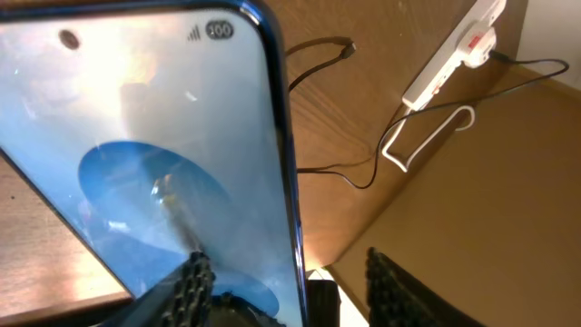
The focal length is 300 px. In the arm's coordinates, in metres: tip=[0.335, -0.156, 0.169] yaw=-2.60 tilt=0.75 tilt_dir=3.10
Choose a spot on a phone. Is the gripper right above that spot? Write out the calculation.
Phone: pixel (146, 132)
Where the gripper would land: (288, 268)
Offset right in the image ≈ -0.019 m
Offset up in the image ≈ 0.049 m
Image right, in the arm's axes = (cos(yaw), sin(yaw)) = (cos(-2.60), sin(-2.60)) = (-0.857, -0.516)
Image up, in the arm's axes = (-sin(yaw), cos(yaw)) = (0.516, -0.857)
Move = offset right × image right + offset up × image up = -0.019 × (-0.857, -0.516) + 0.049 × (0.516, -0.857) = (0.042, -0.032) m
Target = tip + move = (0.335, -0.156) + (0.042, -0.032) = (0.377, -0.188) m
Length of the move = √(0.042² + (-0.032)²) = 0.053 m
Lined up (within 0.02 m)? 0.053 ≥ 0.02, so no
